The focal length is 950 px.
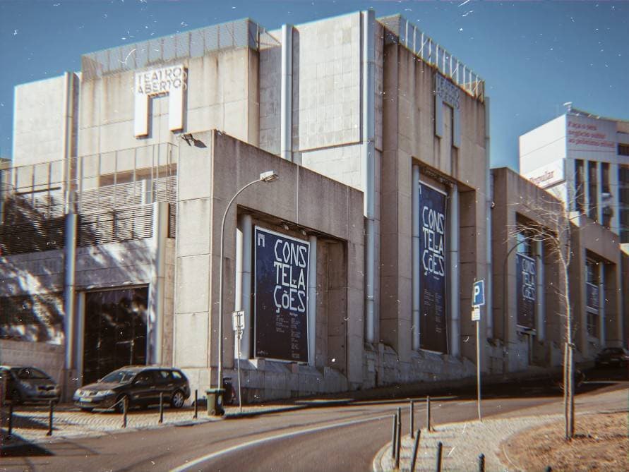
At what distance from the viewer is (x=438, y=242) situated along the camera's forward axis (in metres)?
52.3

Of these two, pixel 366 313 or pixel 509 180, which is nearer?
pixel 366 313

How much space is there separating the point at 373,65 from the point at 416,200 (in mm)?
7658

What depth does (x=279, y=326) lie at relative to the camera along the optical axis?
123 ft

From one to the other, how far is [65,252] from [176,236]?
5949mm

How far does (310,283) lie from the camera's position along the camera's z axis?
39938 millimetres

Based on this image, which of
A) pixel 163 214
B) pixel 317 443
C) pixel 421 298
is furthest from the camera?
pixel 421 298

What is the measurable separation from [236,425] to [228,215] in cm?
1117

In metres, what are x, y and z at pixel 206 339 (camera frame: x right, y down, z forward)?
(-3.74, 3.57, 32.81)

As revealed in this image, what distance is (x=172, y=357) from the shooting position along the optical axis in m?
34.1

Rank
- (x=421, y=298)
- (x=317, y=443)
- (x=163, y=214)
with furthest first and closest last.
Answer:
(x=421, y=298)
(x=163, y=214)
(x=317, y=443)

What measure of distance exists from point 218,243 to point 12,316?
35.4ft

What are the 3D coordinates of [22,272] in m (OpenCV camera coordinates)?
(-11.93, 1.50, 38.78)

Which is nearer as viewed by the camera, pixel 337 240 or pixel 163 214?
pixel 163 214

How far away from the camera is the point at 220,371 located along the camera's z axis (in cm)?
2986

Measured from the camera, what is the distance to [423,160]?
49.4 metres

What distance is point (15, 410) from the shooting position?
29.4 metres

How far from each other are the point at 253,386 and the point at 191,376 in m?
2.61

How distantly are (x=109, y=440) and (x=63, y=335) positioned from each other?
54.6 feet

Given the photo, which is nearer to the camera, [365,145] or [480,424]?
[480,424]

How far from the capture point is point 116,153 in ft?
128

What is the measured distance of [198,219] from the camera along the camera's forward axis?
3375cm

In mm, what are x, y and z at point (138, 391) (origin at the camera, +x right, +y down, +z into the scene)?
(-5454, 4822, 29281)
